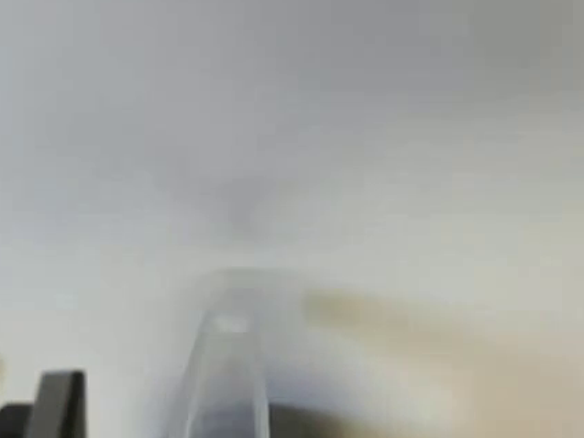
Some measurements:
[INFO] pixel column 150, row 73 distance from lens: 310 millimetres
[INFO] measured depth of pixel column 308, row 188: 323 millimetres
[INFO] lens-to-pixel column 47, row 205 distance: 324 millimetres
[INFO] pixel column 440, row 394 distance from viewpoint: 348 millimetres
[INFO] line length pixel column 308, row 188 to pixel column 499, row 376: 93 millimetres
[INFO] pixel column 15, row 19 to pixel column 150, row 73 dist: 44 millimetres
